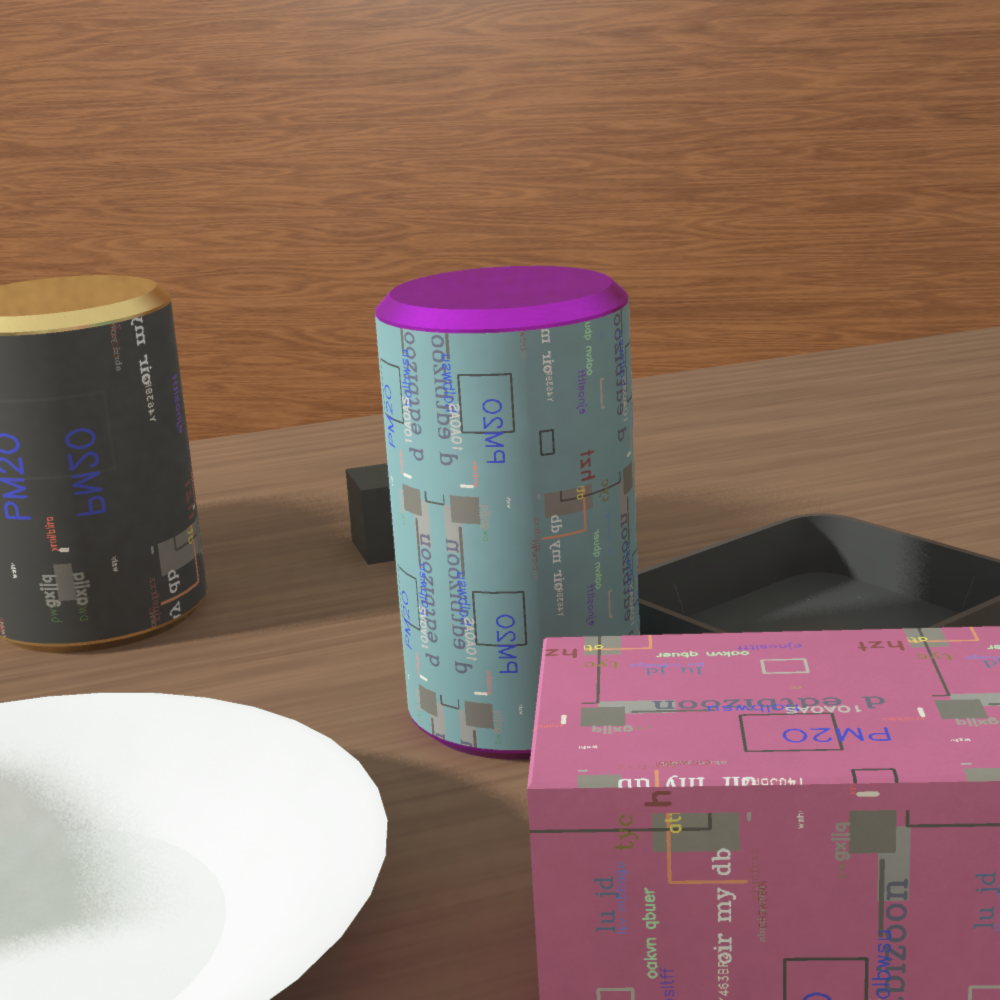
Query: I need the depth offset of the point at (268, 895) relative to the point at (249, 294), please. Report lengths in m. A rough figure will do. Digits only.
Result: -2.9
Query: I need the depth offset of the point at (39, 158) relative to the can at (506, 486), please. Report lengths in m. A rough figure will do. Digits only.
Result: 2.8
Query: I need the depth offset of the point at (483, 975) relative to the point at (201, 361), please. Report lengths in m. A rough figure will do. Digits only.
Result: -3.0
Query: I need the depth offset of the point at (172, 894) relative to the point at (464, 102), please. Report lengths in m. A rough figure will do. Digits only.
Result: -2.6
